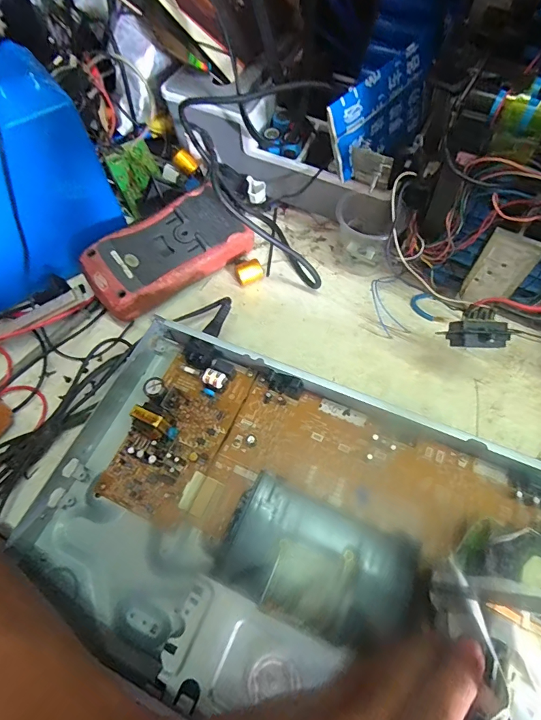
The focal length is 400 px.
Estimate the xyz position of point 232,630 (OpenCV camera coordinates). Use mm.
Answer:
(-24, 170, 251)

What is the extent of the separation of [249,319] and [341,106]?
20.1 cm

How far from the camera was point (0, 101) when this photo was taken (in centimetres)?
30.8

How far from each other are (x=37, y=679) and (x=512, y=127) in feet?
1.282

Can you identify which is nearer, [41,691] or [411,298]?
[41,691]

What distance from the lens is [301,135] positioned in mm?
412

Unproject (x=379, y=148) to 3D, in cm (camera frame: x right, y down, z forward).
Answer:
(10.2, -19.7, 37.3)

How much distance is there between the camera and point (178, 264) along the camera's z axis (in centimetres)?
40.5

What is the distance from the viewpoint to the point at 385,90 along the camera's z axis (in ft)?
1.088

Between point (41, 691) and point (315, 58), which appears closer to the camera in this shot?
point (41, 691)

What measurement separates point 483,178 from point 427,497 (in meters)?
0.238

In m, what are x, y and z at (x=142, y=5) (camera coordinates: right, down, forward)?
(-0.130, -0.358, 0.405)

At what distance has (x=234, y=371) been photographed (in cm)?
35.7

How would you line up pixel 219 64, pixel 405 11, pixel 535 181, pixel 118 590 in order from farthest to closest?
pixel 219 64 > pixel 405 11 > pixel 118 590 > pixel 535 181

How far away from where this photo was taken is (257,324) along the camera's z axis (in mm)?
408

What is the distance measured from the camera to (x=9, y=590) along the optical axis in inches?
8.16

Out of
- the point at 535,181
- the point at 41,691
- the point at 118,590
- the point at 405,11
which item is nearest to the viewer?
the point at 41,691

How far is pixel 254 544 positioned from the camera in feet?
0.911

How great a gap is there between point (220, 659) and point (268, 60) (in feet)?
1.715

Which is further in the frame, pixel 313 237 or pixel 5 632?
pixel 313 237

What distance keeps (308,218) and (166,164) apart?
0.623 ft

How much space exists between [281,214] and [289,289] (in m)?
0.109

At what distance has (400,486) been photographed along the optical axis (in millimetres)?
314
